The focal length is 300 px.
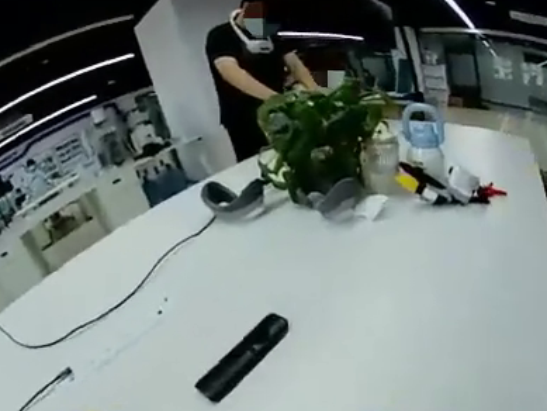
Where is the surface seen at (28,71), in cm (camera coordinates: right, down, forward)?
(-326.0, -219.4, 283.8)

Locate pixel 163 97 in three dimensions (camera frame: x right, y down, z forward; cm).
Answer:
(-92.8, -100.4, 241.7)

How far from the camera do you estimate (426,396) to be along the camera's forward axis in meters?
0.24

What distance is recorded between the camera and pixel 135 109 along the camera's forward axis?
12.163 feet

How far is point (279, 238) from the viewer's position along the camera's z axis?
0.60m

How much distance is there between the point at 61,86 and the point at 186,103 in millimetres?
2636

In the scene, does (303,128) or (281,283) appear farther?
(303,128)

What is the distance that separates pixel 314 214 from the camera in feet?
2.19

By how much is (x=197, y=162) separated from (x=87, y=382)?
2329 mm

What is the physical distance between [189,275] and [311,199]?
0.33 metres

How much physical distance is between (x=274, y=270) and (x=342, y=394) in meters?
0.27

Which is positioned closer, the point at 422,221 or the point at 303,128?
the point at 422,221

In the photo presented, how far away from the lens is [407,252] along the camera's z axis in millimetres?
471

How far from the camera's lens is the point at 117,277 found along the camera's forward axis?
61.7cm

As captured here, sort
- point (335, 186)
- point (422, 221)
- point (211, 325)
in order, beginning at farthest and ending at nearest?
point (335, 186)
point (422, 221)
point (211, 325)

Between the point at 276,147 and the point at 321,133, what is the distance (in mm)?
114

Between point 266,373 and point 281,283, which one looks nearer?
point 266,373

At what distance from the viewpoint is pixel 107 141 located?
2.81m

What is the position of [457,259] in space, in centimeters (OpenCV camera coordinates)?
(31.0, 7.1, 42.3)

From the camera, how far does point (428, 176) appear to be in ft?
2.10

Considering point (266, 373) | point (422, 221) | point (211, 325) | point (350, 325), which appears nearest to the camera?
point (266, 373)

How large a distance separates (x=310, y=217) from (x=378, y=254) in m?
0.21

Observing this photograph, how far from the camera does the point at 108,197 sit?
219.9 centimetres
